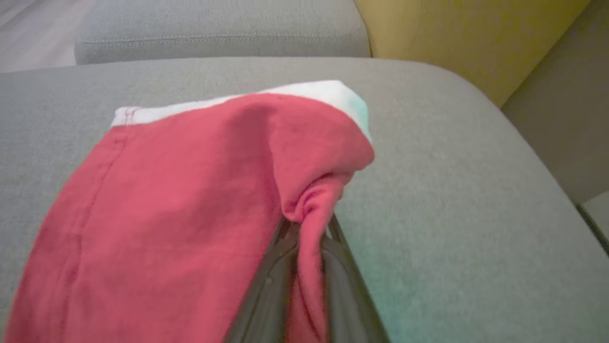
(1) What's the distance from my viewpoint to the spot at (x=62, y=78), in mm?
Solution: about 255 millimeters
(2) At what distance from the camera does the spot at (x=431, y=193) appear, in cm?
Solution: about 20.7 centimeters
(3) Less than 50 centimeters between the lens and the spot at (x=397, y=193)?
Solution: yes
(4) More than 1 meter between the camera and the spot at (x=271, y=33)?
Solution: no
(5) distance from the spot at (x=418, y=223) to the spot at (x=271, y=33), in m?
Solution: about 0.408 meters
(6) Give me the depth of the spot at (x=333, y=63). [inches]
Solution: about 12.4 inches
